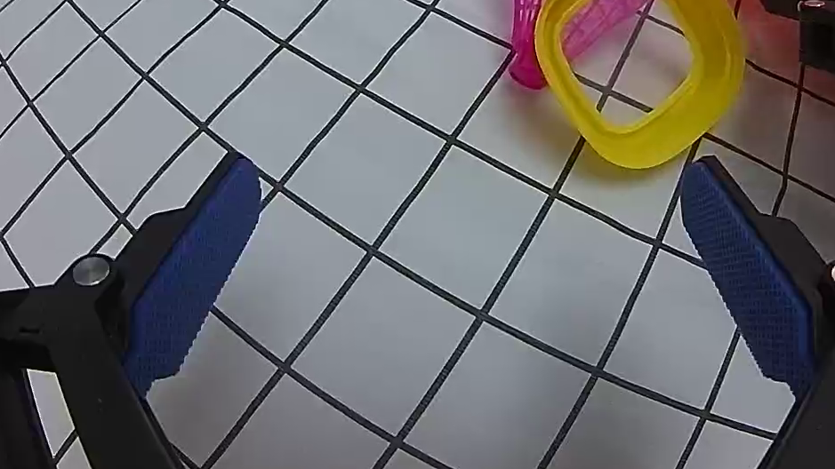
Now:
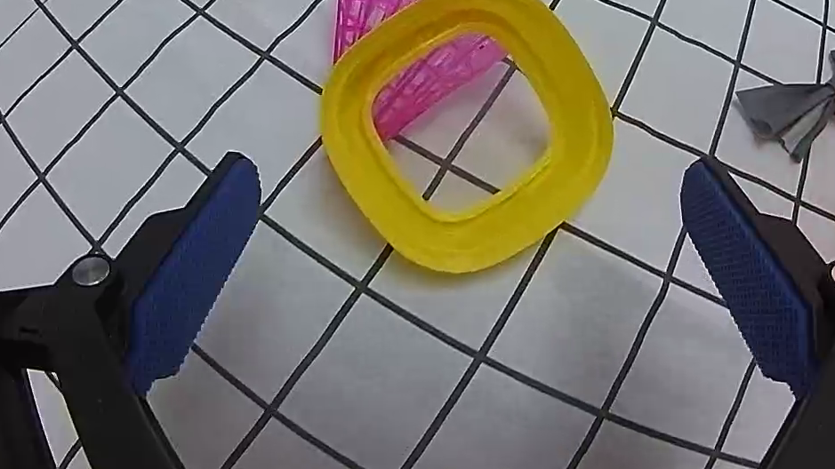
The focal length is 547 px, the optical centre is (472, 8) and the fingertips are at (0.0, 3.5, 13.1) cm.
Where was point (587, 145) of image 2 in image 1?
[721, 71]
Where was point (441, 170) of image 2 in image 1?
[604, 95]
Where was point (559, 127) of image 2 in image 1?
[698, 58]
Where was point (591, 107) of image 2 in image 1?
[726, 41]
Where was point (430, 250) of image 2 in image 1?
[618, 150]
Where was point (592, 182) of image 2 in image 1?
[726, 100]
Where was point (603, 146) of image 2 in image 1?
[734, 72]
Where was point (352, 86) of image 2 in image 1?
[555, 14]
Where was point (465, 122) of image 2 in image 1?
[617, 56]
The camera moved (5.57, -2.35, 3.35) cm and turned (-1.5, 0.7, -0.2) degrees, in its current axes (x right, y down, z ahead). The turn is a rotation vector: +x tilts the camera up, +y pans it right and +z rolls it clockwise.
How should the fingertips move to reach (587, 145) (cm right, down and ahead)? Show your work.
Same point in image 1: (721, 71)
Lens distortion: too large to triangulate
Depth by eye ~ 15.1 cm
Right of the camera ~ 3.3 cm
Down from the camera ~ 3.9 cm
Offset = (right, down, depth) - fingertips = (3.3, 3.9, 15.1) - (0.0, 3.5, 13.1) = (3.3, 0.4, 2.0) cm
Between the fingers? no
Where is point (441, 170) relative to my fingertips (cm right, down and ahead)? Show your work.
Same point in image 1: (604, 95)
Lens distortion: small
Without the rotation = (604, 95) rotated by (1.5, -0.7, 0.2) degrees = (596, 81)
Parallax in x = 596 - 441 = 155 px
Pixels from centre = 596 - 472 = 124 px
Depth = (focal length * move right - pixels from centre * move ahead) / parallax = (547 * 5.57 - 124 * 3.35) / 155 = (3046.79 - 415.4) / 155 = 2631.39 / 155 = 17.0 cm
Right of the camera ~ -1.0 cm
Down from the camera ~ 5.2 cm
Offset = (right, down, depth) - fingertips = (-1.0, 5.2, 17.0) - (0.0, 3.5, 13.1) = (-1.0, 1.7, 3.9) cm
Between the fingers? no
